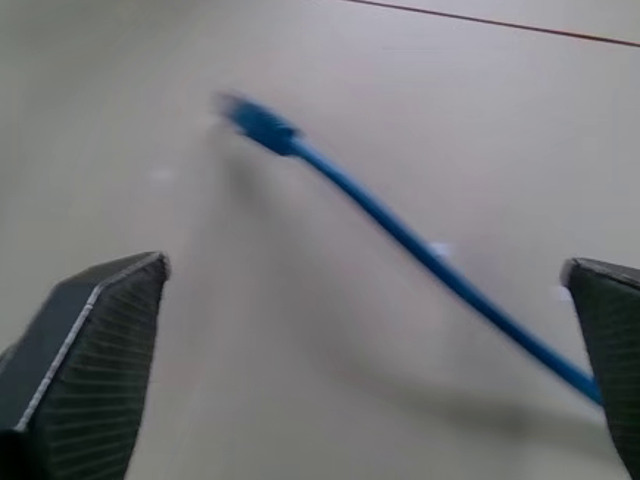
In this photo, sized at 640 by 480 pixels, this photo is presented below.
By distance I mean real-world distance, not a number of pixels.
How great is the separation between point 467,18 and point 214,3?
10.4cm

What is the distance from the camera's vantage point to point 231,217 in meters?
0.170

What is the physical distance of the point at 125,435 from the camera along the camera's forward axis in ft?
0.251

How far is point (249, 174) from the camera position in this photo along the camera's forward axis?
0.179m

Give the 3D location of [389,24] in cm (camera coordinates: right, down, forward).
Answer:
(2.6, -8.1, 22.2)

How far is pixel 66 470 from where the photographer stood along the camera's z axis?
0.200 feet

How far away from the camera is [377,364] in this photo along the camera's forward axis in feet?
0.454

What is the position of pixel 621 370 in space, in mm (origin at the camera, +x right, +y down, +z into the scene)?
(44, 19, 85)

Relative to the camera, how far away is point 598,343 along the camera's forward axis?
9.3 centimetres

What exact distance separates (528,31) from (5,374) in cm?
20.6

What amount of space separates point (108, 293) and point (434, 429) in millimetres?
82

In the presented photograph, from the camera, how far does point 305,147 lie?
0.168 m

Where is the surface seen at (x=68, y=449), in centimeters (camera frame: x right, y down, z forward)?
(-2.8, 2.3, 6.2)

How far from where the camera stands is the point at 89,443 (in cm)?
6.6

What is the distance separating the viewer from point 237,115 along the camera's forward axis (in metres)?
0.183
